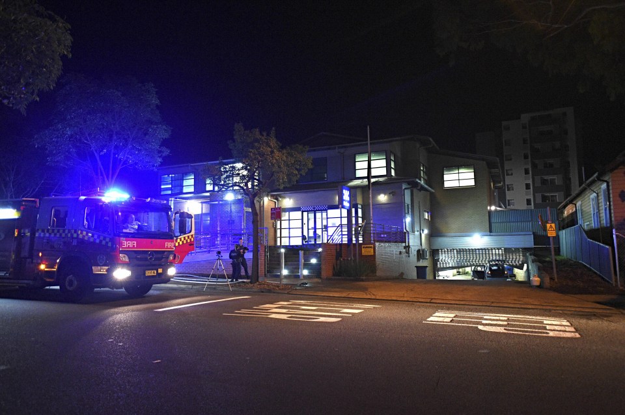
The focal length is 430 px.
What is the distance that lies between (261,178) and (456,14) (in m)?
9.37

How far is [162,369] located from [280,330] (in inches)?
106

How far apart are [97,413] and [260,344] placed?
9.48 feet

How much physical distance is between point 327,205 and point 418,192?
6.10 metres

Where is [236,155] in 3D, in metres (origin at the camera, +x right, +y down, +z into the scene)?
(-2.93, -2.00, 16.53)

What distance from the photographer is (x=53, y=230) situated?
1202 centimetres

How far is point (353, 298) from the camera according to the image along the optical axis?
1318cm

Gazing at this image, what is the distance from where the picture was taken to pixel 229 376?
5098 mm

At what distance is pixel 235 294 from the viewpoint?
13797 millimetres

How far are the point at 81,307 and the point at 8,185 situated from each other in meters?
22.4

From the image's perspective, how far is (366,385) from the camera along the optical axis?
15.7 ft

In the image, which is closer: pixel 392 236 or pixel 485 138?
pixel 392 236

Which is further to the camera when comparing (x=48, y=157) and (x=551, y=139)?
(x=551, y=139)

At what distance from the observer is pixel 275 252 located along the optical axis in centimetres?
2145

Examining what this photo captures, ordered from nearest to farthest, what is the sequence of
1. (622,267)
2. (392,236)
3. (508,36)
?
1. (508,36)
2. (622,267)
3. (392,236)

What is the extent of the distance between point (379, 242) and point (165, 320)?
1377cm

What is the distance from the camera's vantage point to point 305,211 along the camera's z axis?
1049 inches

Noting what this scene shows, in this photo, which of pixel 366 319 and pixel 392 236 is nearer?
pixel 366 319

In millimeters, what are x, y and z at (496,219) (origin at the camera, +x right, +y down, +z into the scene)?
(12857, 842, 30219)

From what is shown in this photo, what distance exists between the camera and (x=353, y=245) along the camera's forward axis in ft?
66.9

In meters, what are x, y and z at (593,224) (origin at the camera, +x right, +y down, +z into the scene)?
(13.50, 0.80, 20.78)

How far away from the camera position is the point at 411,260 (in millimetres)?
26172

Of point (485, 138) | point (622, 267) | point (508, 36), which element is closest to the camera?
point (508, 36)
